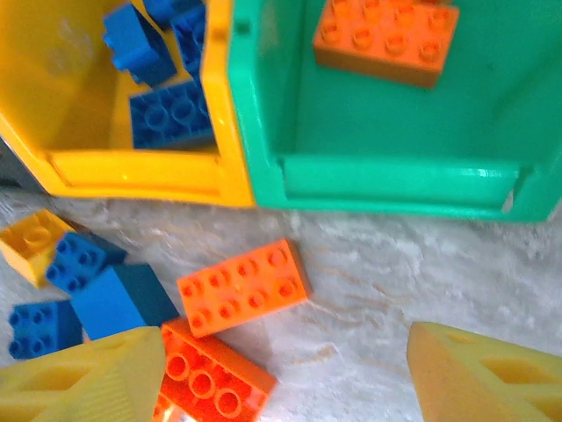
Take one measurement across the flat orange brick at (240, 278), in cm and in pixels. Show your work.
Physical size: about 3.2 cm
Opposite edges: (232, 257), (255, 318)
Size in the image = sqrt((255 - 232)^2 + (318 - 257)^2) = 65 px
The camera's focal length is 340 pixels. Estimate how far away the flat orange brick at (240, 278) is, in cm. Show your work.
Distance from the camera = focal length * physical size / size in the image = 340 * 3.2 / 65 = 16.7 cm
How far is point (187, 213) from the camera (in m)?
0.20
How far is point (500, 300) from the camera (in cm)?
16.2
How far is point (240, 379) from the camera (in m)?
0.16
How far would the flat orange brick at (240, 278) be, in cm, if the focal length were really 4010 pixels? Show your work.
Distance from the camera = focal length * physical size / size in the image = 4010 * 3.2 / 65 = 197.4 cm
